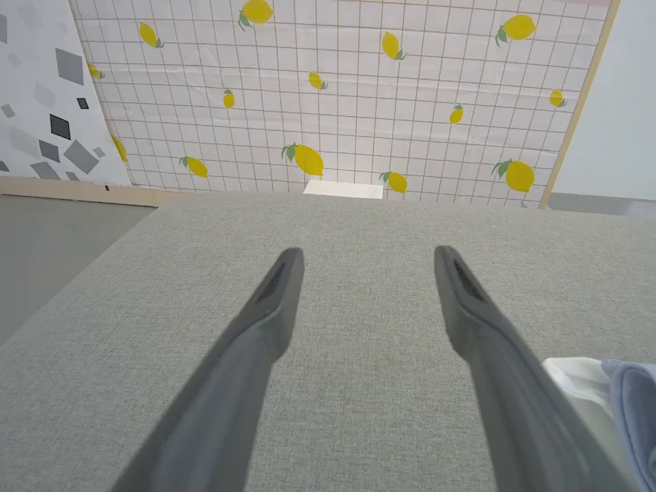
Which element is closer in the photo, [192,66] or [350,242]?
[350,242]

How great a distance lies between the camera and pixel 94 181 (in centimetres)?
112.5

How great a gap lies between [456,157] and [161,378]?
0.857m

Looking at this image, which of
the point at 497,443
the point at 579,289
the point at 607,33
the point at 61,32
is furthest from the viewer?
the point at 61,32

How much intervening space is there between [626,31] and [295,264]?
120.7 cm

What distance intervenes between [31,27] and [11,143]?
41.8cm

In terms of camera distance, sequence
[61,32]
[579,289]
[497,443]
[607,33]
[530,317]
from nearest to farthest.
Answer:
[497,443] → [530,317] → [579,289] → [607,33] → [61,32]

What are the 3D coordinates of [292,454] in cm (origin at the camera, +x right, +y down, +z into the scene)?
(-2.1, 12.1, 19.6)

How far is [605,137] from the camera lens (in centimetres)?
94.0

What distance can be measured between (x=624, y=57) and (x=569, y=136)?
315 millimetres

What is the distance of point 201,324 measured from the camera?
280mm

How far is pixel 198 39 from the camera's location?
807mm

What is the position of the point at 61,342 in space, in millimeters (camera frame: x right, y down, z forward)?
(-212, 77, 276)

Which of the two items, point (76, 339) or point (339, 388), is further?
point (76, 339)

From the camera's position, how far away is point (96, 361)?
10.06 inches

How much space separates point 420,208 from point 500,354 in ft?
1.223

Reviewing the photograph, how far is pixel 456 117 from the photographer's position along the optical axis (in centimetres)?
81.5

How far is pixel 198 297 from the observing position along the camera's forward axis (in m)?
0.306

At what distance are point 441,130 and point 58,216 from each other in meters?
1.247

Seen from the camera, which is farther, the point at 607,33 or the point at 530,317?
the point at 607,33

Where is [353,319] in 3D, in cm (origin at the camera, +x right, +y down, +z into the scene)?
(2.1, 6.0, 27.4)

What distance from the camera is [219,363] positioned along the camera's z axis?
72mm

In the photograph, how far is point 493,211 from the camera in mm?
416
